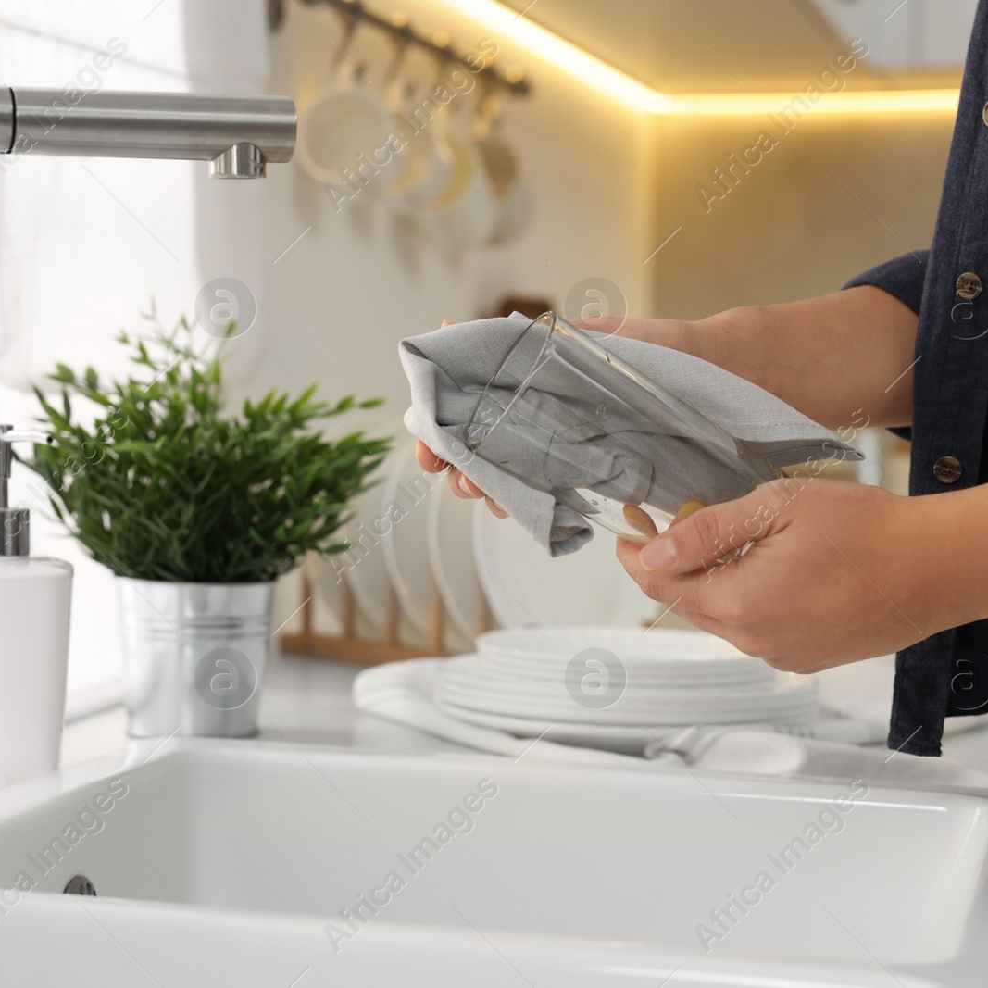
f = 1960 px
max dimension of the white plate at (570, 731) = 0.216 m
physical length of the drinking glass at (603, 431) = 0.135 m
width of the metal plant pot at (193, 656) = 0.096 m
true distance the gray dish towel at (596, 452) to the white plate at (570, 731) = 0.383 m
